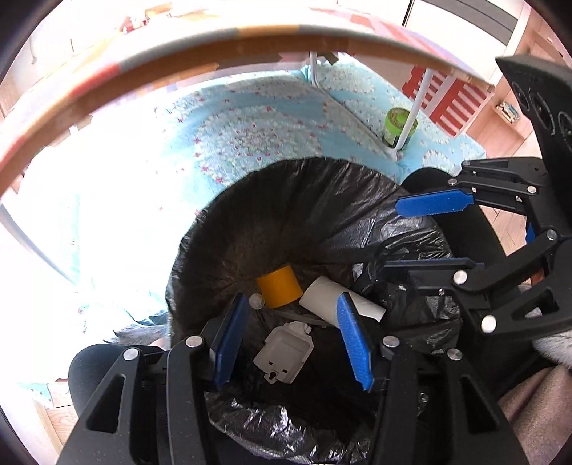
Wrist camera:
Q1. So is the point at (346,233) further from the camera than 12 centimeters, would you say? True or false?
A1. True.

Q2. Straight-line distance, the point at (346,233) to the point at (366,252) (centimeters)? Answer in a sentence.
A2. The segment joining the point at (346,233) and the point at (366,252) has a length of 3.2 centimeters.

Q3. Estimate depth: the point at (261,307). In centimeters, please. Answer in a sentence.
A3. The point at (261,307) lies at roughly 26.5 centimeters from the camera.

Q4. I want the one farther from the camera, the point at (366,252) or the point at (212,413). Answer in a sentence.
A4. In this photo, of the point at (366,252) and the point at (212,413), the more distant one is the point at (366,252).

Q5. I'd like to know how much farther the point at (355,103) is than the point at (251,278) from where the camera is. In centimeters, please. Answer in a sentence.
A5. Seen from the camera, the point at (355,103) lies further off than the point at (251,278) by about 28.2 centimeters.

